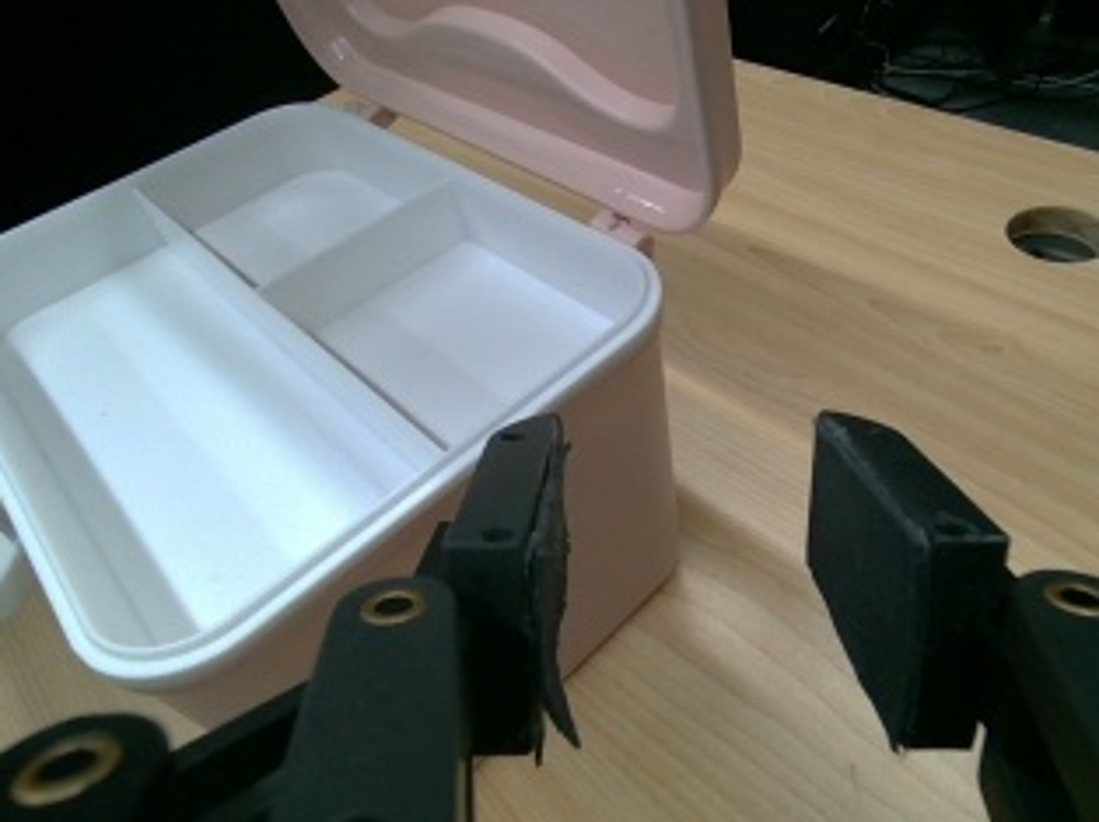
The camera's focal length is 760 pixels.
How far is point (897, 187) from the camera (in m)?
0.441
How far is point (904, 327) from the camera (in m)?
0.363
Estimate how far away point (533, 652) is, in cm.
7.3
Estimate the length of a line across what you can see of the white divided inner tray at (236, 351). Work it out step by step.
True size: about 15.7 cm
Edge pixels: (3, 491), (563, 220)
Size in the image = sqrt((563 - 3)^2 + (491 - 220)^2) = 622 px
